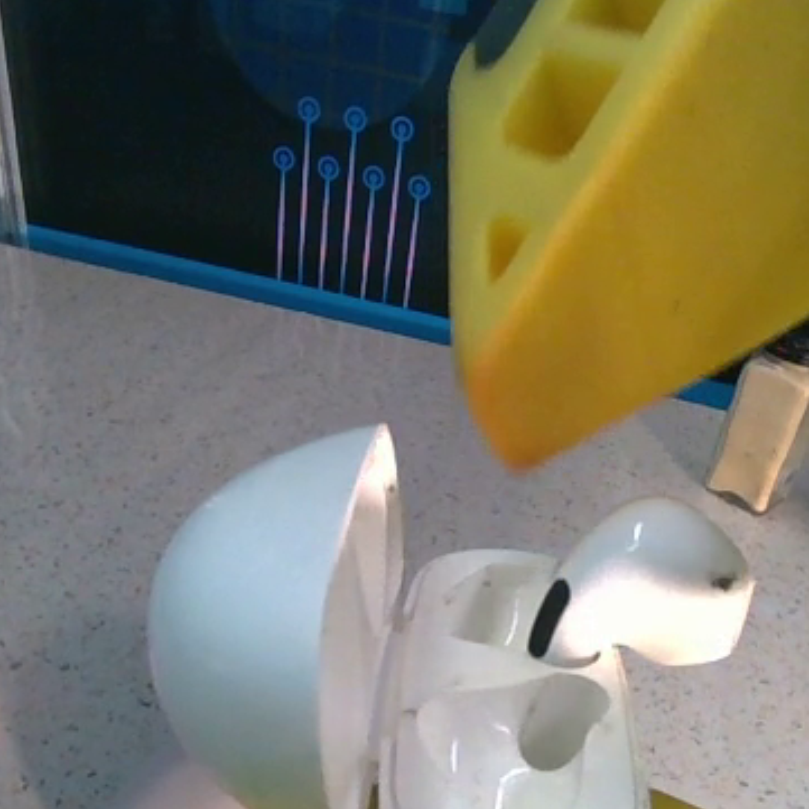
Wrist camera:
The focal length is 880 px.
Euclidean the charging case located at (319, 689)–the lid located at (279, 577) (mm): 9
the lid located at (279, 577) actual length (mm): 27
estimated width of the seated earbud (mm): 17
the lid located at (279, 577) measured width (mm): 18
the seated earbud camera distance (mm): 75
